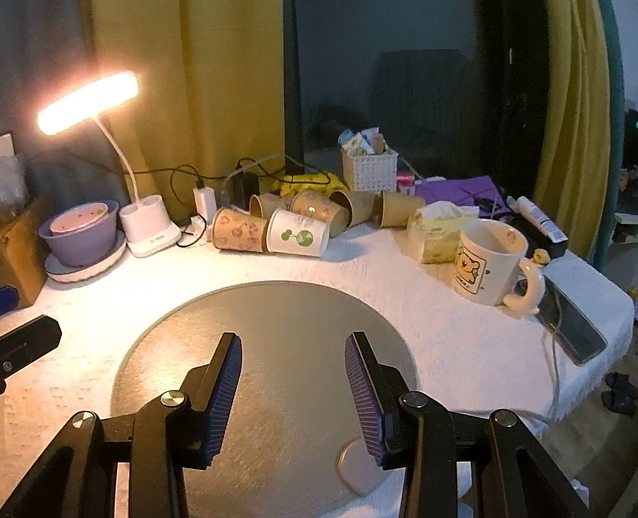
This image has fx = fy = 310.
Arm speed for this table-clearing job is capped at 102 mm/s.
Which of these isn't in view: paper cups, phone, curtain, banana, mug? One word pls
Banana
How far does the lit desk lamp seen at (143, 231) lie from the point of view of this shot?
It's about 51.0 cm away.
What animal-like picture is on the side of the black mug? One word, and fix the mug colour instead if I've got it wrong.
White
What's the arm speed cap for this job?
The arm speed is capped at 102 mm/s.
From where this photo was taken, how far away is the brown patterned cup seen at (239, 236)?
Estimated at 47.1 cm.
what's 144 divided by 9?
It's 16
Compare the depth of the basket seen at (369, 169) and the tissue pack seen at (441, 231). Which is farther?
The basket is farther.
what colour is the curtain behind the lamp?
Mustard yellow
Which is farther away in this picture, the round grey mat seen at (267, 383) or the purple bowl seen at (82, 234)?
The purple bowl, I'd say.
